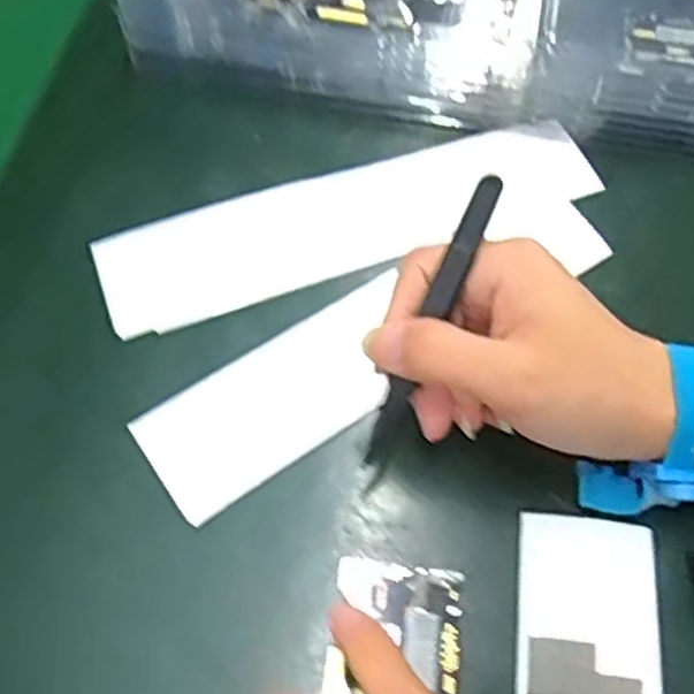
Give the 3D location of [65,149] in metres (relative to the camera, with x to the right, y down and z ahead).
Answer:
(-0.134, -0.094, 0.398)

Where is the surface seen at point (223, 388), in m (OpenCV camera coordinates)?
(-0.050, 0.017, 0.345)

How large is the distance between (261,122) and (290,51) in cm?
3.7

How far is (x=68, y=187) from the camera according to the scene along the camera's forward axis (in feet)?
1.276

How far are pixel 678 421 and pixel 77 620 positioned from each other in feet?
0.725

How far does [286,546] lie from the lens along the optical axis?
31.9cm

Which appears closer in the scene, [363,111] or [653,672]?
[653,672]

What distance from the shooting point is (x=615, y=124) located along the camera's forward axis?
1.307 ft

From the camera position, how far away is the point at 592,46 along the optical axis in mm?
407

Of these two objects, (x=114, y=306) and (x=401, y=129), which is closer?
(x=114, y=306)

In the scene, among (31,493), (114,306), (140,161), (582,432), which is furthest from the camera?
(140,161)

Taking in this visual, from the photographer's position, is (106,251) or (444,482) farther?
(106,251)

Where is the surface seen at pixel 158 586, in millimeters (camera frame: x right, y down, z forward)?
(-68, 87, 306)

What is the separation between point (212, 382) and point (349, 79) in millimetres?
168

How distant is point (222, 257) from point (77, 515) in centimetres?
12.7

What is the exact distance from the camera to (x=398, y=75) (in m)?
0.403

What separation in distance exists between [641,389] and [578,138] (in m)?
0.170

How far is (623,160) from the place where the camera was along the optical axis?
39.7cm

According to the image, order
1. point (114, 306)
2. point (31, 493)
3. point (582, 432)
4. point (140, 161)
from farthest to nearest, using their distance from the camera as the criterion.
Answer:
point (140, 161) → point (114, 306) → point (31, 493) → point (582, 432)

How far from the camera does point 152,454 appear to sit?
1.073ft

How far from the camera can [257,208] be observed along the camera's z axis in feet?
1.258

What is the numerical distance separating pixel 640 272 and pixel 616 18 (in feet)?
0.446

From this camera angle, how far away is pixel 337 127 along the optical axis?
1.360 ft
